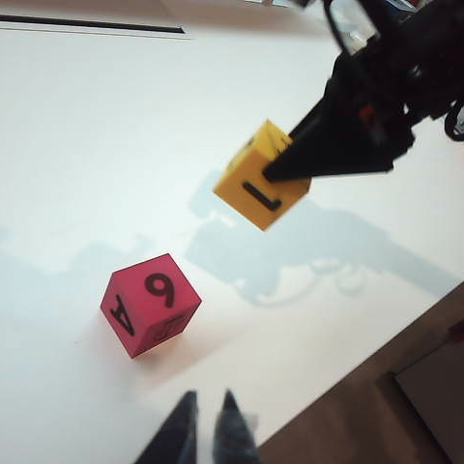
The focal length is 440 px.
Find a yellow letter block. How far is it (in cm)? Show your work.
Position in the image: (243, 188)
Opposite edges: (238, 153), (294, 202)
Size in the image = √((294 - 238)² + (202 - 153)²) = 74 px
Actual size ≈ 5.2 cm
Distance = focal length × actual size / size in the image = 440 × 5.2 / 74 = 30.9 cm
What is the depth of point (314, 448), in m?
1.125
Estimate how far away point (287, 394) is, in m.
0.377
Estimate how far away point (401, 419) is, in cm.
129.7
